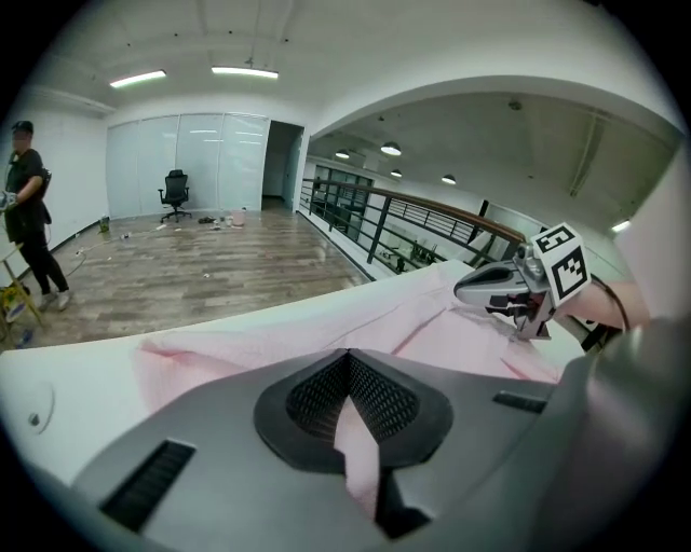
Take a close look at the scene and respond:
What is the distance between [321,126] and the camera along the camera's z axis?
3071mm

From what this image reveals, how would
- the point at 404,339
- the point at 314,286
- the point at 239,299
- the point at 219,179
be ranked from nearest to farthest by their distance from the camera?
the point at 404,339, the point at 239,299, the point at 314,286, the point at 219,179

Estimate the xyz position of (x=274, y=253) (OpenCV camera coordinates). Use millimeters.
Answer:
(-915, -226, 1979)

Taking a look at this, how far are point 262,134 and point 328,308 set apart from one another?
195.94 inches

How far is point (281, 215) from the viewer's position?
3.896 metres

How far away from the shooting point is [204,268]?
1.364m

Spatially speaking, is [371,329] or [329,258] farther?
[329,258]

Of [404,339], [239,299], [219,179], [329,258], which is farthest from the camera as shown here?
[219,179]

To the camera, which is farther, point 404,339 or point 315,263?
point 315,263

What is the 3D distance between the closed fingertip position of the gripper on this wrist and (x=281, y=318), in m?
0.126

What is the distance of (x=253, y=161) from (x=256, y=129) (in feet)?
2.669

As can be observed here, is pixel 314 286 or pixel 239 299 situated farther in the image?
pixel 314 286

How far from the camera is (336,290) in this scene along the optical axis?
160.9cm

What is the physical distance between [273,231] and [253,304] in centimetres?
193.4

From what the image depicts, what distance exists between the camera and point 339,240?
2.669 metres

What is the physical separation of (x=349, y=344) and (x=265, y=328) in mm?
103

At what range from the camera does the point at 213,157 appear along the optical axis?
9.121 ft

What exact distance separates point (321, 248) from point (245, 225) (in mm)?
1608

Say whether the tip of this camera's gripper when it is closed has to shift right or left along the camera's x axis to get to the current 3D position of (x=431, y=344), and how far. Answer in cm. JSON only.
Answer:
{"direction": "right", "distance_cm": 11.3}

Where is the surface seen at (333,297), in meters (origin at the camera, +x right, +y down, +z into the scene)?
(-0.021, 0.041, 0.256)

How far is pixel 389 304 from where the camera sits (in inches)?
10.56

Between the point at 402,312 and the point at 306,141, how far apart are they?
16.524 ft

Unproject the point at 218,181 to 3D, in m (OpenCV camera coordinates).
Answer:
(-3.165, -2.234, 3.125)

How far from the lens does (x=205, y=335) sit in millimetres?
141

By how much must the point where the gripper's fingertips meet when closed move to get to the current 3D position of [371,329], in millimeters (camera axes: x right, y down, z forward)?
(27, 26, 104)

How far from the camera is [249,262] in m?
1.680

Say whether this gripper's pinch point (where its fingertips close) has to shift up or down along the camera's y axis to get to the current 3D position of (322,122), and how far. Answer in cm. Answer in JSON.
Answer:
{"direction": "up", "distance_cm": 359.3}
